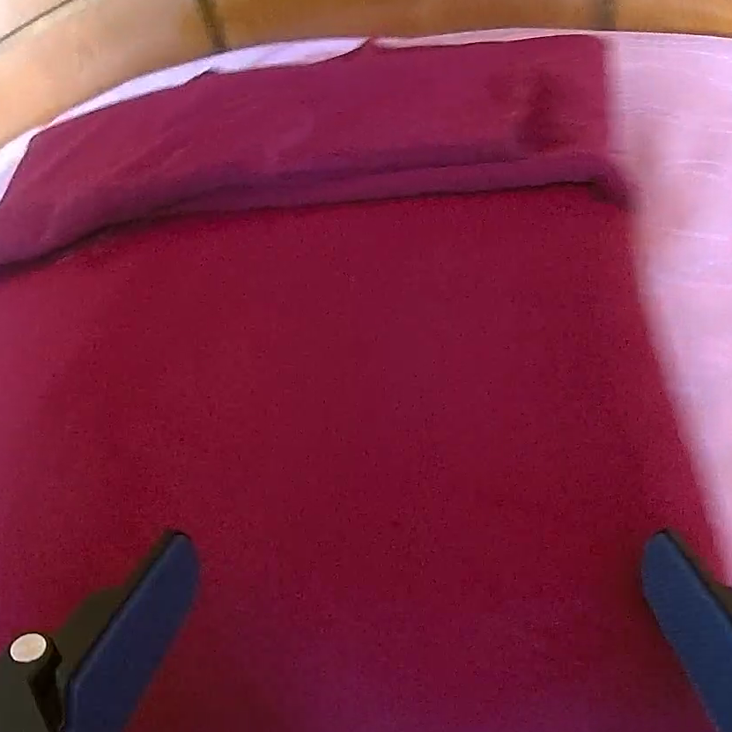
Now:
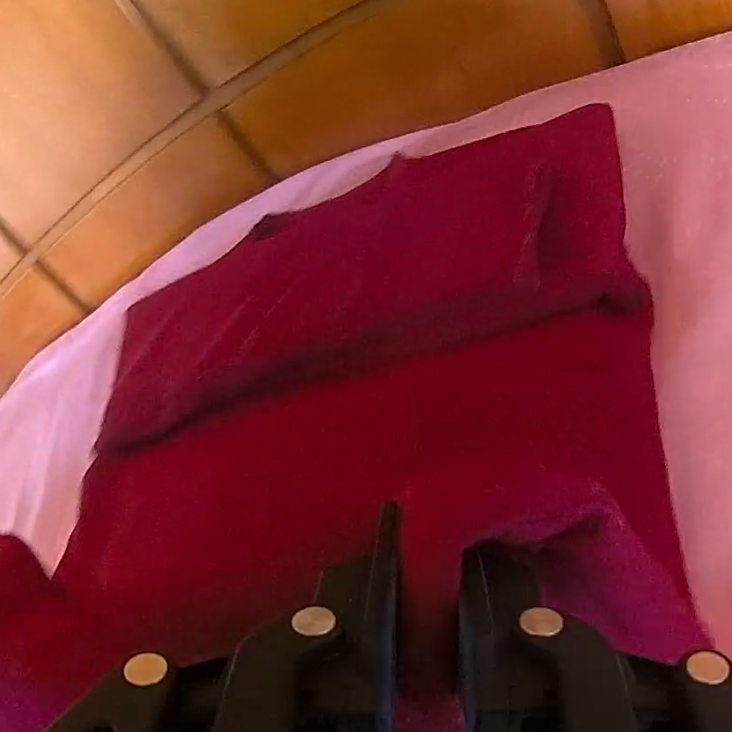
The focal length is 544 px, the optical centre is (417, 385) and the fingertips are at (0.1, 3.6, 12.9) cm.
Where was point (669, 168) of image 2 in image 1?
[657, 112]
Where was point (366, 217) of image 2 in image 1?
[327, 76]
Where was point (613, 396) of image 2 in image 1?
[597, 265]
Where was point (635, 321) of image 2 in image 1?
[621, 209]
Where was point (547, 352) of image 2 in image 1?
[524, 213]
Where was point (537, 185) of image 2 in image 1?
[526, 79]
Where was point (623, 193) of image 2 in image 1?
[610, 116]
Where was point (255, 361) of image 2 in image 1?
[170, 173]
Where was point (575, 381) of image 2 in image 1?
[555, 243]
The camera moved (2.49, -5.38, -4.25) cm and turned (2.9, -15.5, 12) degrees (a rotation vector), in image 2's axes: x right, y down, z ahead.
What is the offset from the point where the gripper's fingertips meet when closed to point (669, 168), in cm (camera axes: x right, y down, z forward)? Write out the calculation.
In image 1: (657, 112)
Lens distortion: too large to triangulate
Estimated depth ≈ 27.7 cm
Right of the camera ≈ 14.8 cm
Down from the camera ≈ -12.8 cm
Offset = (right, down, depth) - fingertips = (14.8, -12.8, 27.7) - (0.1, 3.6, 12.9) = (14.7, -16.4, 14.8) cm
Would closing now pinch that exact spot? no
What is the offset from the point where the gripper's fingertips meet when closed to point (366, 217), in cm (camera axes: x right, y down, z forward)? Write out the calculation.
In image 1: (327, 76)
Lens distortion: too large to triangulate
Estimated depth ≈ 33.6 cm
Right of the camera ≈ -3.3 cm
Down from the camera ≈ -10.8 cm
Offset = (right, down, depth) - fingertips = (-3.3, -10.8, 33.6) - (0.1, 3.6, 12.9) = (-3.4, -14.4, 20.7) cm
Would closing now pinch that exact spot? no
